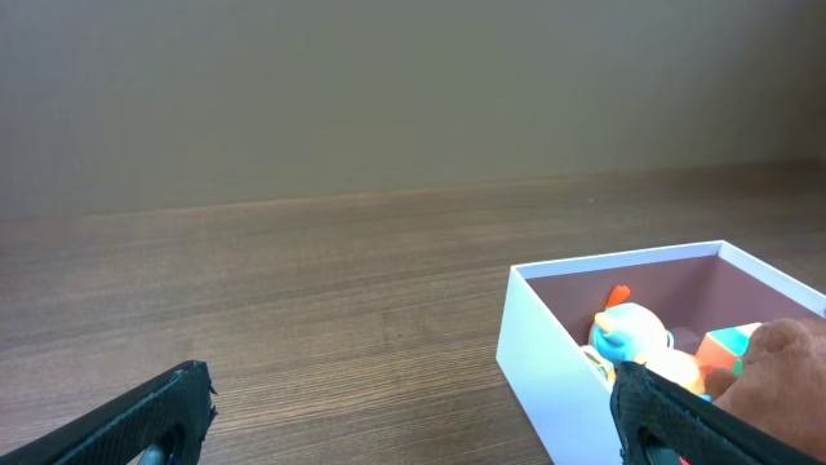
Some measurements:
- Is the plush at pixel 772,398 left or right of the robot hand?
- Right
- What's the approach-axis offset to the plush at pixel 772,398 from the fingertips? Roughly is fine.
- 8 cm
